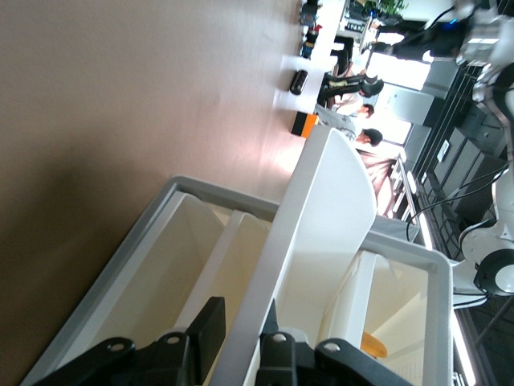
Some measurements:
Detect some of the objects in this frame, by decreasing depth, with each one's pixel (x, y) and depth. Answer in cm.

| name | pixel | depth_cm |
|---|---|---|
| orange object | [312, 120] | 105.3 |
| orange object | [369, 344] | 26.4 |

